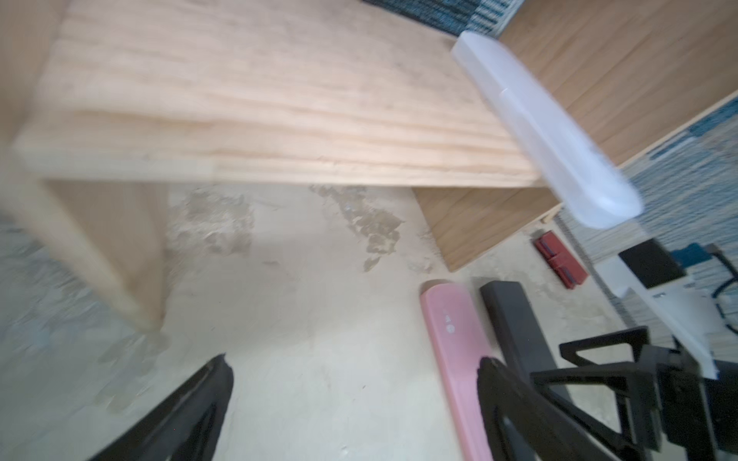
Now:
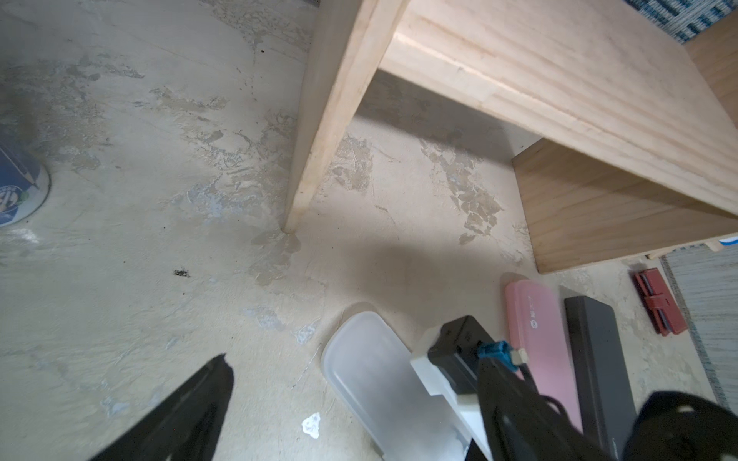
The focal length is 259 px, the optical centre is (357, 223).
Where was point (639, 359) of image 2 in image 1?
[557, 318]
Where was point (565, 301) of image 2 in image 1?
[481, 290]
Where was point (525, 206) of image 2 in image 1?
[424, 211]
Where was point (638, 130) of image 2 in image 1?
[421, 149]
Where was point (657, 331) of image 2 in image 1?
[566, 286]
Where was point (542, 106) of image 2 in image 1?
[286, 162]
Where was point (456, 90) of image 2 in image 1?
[168, 173]
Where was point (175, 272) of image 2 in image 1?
out of view
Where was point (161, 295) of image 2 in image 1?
out of view
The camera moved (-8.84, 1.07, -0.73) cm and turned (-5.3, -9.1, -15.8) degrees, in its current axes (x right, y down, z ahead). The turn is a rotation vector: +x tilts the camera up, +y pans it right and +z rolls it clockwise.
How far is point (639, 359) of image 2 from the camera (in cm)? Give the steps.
Same point in image 1: (557, 318)
Lens distortion: small, but non-square pixels can throw off triangulation
Depth by eye ≈ 41.4 cm
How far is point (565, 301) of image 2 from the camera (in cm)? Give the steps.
Same point in image 1: (481, 290)
Lens distortion: small
Corrected for the turn = (481, 290) rotated by (5.3, 9.1, 15.8) degrees = (509, 309)
Shift in x = 509 - 565 = -56 px
Pixels from centre = 509 - 357 = 152 px
Depth = (focal length · move right - pixels from centre · move ahead) / shift = (259 · (-8.84) - 152 · (-0.73)) / (-56) = (-2289.56 - (-110.96)) / (-56) = -2178.6 / (-56) = 38.9 cm
